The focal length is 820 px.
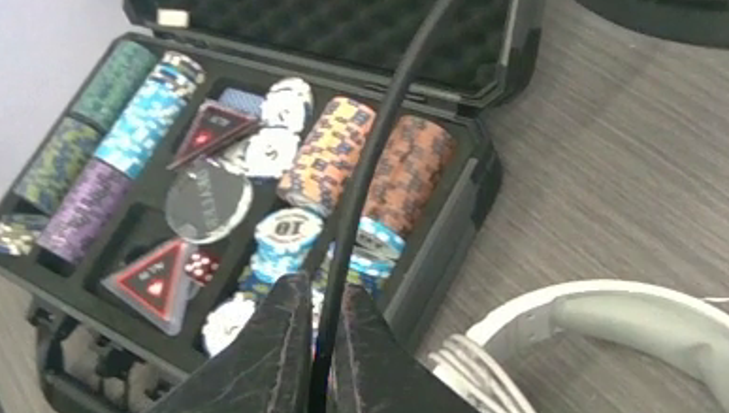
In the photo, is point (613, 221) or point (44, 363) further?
point (44, 363)

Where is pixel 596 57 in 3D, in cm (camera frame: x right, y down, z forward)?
(14.8, -9.6, 52.8)

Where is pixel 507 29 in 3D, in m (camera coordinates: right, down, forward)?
(0.079, -0.098, 0.454)

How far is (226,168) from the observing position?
1.695ft

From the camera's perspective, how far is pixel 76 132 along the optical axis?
0.579 meters

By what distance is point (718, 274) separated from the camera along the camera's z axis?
0.435 metres

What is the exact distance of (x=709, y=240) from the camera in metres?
0.445

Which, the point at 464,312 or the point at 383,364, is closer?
the point at 383,364

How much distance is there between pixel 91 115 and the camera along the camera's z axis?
0.581 meters

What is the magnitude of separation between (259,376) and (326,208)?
380 millimetres

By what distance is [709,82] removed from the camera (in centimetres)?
49.1

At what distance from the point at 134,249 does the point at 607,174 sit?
0.301m

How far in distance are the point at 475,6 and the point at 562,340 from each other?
199 millimetres

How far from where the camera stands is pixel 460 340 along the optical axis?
39.2 centimetres

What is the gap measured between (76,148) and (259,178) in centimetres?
15.6

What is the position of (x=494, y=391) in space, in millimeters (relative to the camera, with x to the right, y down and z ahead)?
(57, 81, 362)

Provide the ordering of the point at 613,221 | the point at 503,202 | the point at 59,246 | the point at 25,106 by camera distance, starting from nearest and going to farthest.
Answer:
the point at 613,221 < the point at 503,202 < the point at 59,246 < the point at 25,106

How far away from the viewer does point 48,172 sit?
1.875 feet

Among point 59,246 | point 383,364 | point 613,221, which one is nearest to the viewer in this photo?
point 383,364

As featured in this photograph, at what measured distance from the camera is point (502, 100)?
477 mm

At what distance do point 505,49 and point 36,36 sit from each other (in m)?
0.419

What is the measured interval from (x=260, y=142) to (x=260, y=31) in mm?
103

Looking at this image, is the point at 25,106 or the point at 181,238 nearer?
the point at 181,238
